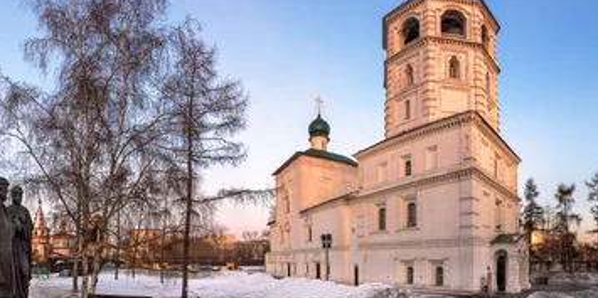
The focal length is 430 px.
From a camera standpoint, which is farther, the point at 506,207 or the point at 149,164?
the point at 506,207

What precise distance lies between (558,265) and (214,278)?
68.4 metres

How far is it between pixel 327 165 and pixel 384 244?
56.8 feet

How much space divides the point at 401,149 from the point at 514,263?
10.7 m

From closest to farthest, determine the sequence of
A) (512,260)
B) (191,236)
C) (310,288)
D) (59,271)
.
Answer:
(191,236), (310,288), (512,260), (59,271)

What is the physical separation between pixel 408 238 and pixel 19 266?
28.8 meters

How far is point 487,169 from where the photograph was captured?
111ft

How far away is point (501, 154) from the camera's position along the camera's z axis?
3724cm

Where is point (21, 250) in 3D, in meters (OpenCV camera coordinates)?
(-5.68, 2.06, 7.97)

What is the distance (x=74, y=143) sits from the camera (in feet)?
45.5

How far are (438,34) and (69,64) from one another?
27480 millimetres

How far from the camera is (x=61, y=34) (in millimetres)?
13927

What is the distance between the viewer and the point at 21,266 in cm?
784

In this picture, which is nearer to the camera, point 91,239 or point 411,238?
point 91,239

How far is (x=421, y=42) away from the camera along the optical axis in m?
34.3

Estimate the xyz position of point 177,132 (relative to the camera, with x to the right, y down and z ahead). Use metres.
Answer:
(-4.43, -0.61, 15.12)

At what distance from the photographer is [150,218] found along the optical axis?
1551 cm

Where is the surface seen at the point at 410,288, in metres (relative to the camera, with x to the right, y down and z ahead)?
(7.43, 9.71, 30.97)

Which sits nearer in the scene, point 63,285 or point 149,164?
point 149,164

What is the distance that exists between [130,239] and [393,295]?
10759 millimetres

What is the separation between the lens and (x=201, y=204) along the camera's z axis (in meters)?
15.8

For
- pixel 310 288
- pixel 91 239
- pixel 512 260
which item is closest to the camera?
pixel 91 239

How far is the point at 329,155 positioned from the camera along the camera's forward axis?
168 ft
